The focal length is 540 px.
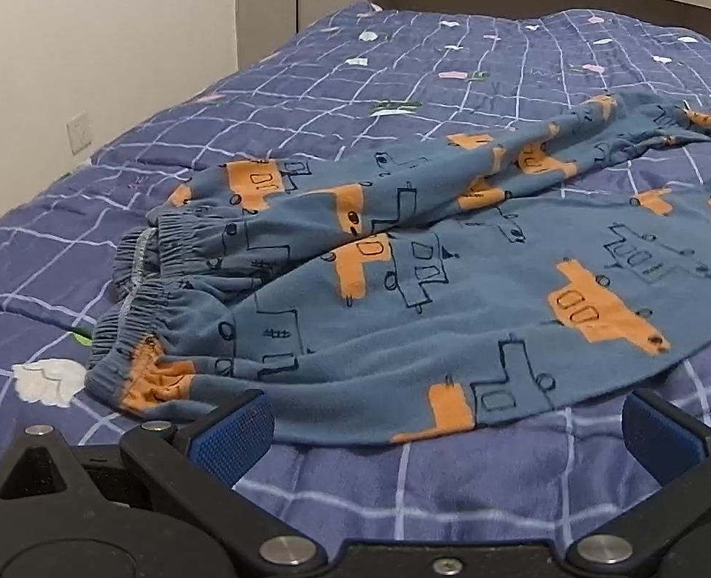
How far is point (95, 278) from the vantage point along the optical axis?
31.6 centimetres

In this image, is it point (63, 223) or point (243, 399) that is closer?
point (243, 399)

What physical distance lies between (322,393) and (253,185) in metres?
0.229

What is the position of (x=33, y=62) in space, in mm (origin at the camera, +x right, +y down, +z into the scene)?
(-817, -527, 1074)

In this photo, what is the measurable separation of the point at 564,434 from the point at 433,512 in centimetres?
6.7

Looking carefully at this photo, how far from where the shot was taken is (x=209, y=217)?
0.320 m

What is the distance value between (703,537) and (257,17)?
220.1 cm

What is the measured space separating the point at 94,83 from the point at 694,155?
143.7cm

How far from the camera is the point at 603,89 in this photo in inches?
27.53

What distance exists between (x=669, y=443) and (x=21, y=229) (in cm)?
43.4

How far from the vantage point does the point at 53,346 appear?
0.853ft

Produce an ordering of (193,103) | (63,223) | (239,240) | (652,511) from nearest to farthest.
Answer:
1. (652,511)
2. (239,240)
3. (63,223)
4. (193,103)

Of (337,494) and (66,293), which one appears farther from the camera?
(66,293)

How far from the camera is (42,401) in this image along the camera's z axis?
0.700 ft

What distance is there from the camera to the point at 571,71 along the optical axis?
785 mm

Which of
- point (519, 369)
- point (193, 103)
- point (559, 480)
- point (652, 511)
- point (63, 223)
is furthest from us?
point (193, 103)

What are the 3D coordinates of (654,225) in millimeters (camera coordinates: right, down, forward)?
(212, -45, 344)

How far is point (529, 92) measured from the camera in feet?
2.135

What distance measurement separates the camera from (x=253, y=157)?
480 millimetres

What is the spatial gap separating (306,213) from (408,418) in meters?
0.139

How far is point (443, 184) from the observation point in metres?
0.353

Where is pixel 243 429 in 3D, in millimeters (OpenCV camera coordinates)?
(-28, 34, 126)

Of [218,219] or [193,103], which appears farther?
[193,103]
